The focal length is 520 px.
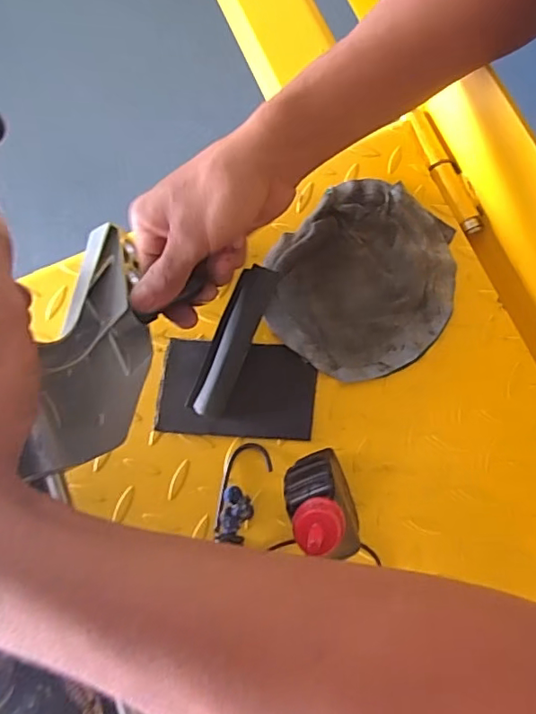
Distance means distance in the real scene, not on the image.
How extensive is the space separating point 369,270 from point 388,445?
0.13 metres

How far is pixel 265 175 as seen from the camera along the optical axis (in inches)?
12.74

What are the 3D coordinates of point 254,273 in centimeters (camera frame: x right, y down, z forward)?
(-0.6, -6.9, 39.6)

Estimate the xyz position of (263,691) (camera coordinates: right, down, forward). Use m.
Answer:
(0.002, 0.097, 0.176)

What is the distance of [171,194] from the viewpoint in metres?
0.33

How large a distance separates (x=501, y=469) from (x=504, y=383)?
0.205 feet

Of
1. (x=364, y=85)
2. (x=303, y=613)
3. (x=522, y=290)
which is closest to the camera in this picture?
(x=303, y=613)

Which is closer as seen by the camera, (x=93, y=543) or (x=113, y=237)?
(x=93, y=543)

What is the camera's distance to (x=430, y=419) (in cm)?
38.4

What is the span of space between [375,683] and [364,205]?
32.9cm

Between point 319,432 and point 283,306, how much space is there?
0.327 ft

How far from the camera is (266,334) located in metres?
0.41

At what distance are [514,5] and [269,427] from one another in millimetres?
339

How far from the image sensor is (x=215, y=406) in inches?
15.77

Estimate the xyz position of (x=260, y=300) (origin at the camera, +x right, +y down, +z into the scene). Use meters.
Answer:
(-0.001, -0.049, 0.399)

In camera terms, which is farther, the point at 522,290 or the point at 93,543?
the point at 522,290

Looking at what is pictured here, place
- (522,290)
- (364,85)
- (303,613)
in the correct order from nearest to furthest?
(303,613) → (364,85) → (522,290)

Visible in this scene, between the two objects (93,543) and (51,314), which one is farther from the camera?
(51,314)

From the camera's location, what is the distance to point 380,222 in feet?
1.31

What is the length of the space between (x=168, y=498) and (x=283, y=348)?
133 mm

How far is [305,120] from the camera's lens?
0.31m

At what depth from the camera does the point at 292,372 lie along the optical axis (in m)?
0.41

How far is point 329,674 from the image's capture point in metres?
0.18
